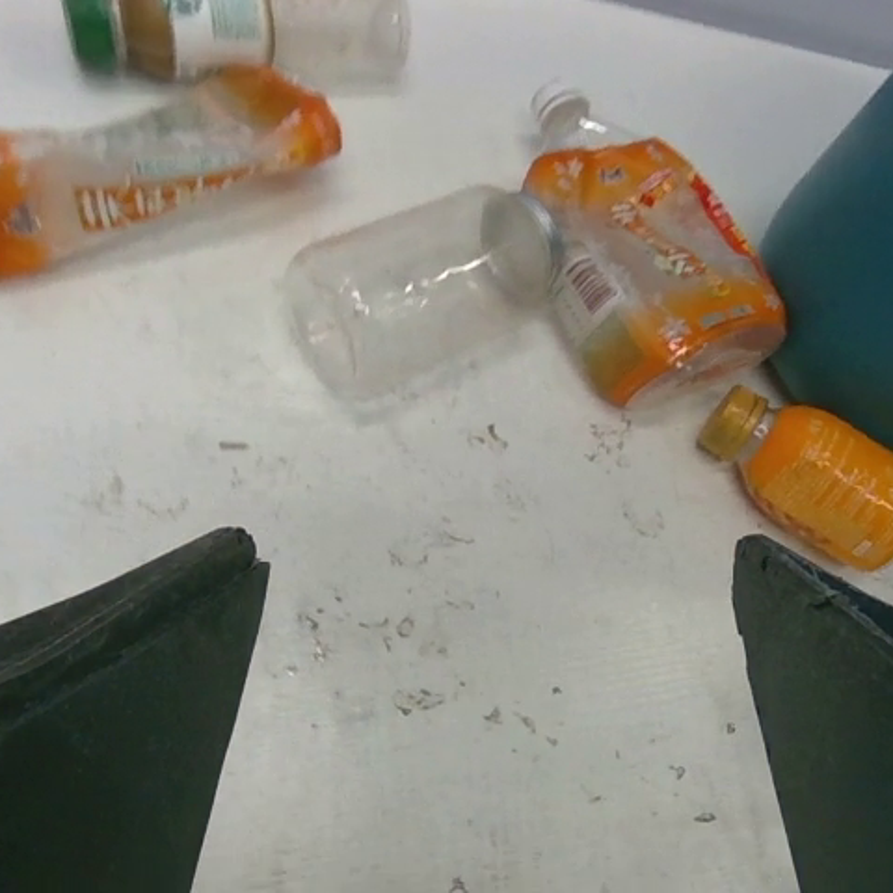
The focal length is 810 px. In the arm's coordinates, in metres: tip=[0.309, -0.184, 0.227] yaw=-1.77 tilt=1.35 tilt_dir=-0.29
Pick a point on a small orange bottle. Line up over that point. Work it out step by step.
Small orange bottle: at (845, 493)
Where the gripper would land: (305, 707)
Error right in the image: about 0.248 m
Error up in the image: about 0.113 m
Image right, in the arm's axes = (cos(yaw), sin(yaw)) = (cos(-1.77), sin(-1.77)) = (-0.198, -0.980)
Image up, in the arm's axes = (-sin(yaw), cos(yaw)) = (0.980, -0.198)
Move = error right * image right + error up * image up = 0.248 * (-0.198, -0.980) + 0.113 * (0.980, -0.198) = (0.062, -0.265) m
New position = tip + move = (0.309, -0.184) + (0.062, -0.265) = (0.371, -0.449) m
Length of the move = sqrt(0.062^2 + (-0.265)^2) = 0.272 m
Lined up before moving (within 0.02 m)? 0.272 >= 0.02, so no
